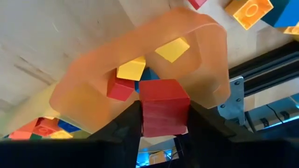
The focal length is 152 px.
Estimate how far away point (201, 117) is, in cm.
8.0
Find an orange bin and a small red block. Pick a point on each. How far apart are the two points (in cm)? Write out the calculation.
Orange bin: pixel (126, 44), depth: about 16.9 cm
Small red block: pixel (163, 99), depth: about 9.3 cm
Offset in the image plane: about 6.3 cm
Depth offset = 16.9 - 9.3 = 7.6 cm
Total distance = sqrt(offset in the image plane^2 + depth offset^2) = sqrt(6.3^2 + 7.6^2) = 9.9 cm
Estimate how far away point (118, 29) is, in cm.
18.0
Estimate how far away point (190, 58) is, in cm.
22.5
